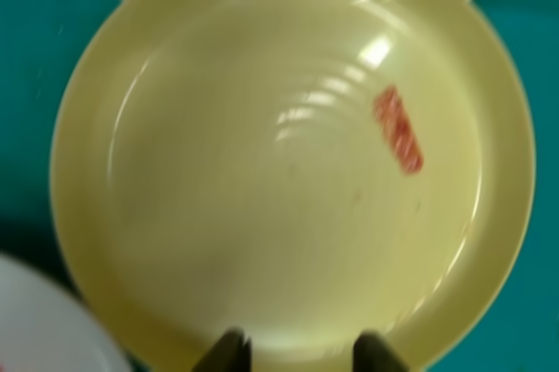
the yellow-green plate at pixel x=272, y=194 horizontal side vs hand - left
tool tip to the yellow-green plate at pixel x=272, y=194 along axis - 10 centimeters
